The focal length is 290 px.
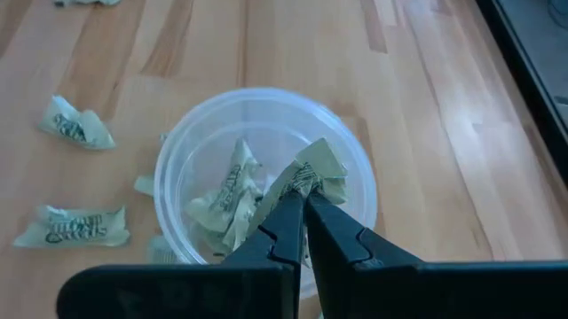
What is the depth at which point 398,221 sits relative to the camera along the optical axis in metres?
0.240

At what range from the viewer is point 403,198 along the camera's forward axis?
25.1 centimetres

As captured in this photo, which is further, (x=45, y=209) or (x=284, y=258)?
(x=45, y=209)

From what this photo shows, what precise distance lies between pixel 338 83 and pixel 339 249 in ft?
0.823

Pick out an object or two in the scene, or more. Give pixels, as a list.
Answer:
- clear round cup (265, 177)

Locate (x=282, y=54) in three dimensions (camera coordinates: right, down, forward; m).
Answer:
(0.000, -0.105, 0.291)

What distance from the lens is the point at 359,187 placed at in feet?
0.492

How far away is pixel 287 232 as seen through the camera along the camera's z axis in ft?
0.239

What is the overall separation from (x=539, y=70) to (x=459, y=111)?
145 mm

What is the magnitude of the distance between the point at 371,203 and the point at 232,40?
0.218m

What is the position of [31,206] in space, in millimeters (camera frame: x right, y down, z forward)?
(-159, 31, 181)

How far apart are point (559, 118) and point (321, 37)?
0.289m

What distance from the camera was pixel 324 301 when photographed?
82 mm

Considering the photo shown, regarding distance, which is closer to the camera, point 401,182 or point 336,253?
point 336,253

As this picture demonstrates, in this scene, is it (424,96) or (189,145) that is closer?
(189,145)

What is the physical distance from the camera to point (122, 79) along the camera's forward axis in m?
0.235

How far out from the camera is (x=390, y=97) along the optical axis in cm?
30.2

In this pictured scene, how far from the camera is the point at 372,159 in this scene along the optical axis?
0.858 ft
